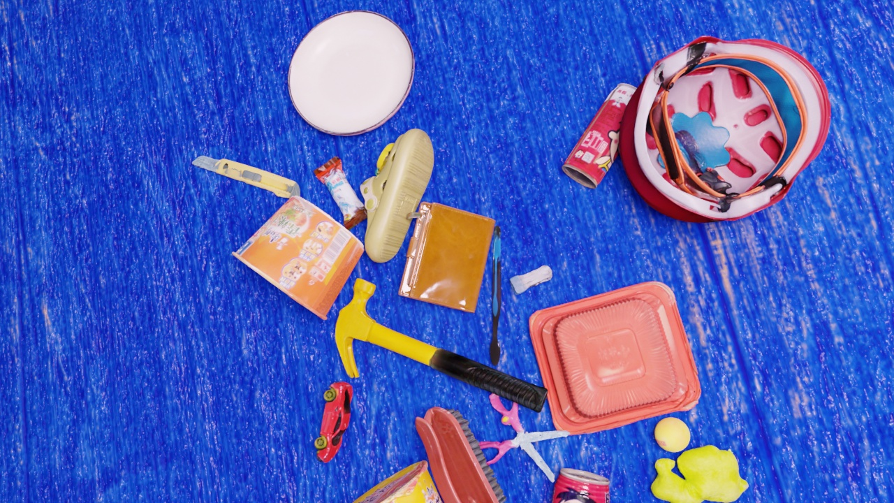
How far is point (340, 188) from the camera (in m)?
0.905
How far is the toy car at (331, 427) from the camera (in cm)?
85.0
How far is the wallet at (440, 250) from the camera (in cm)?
85.1
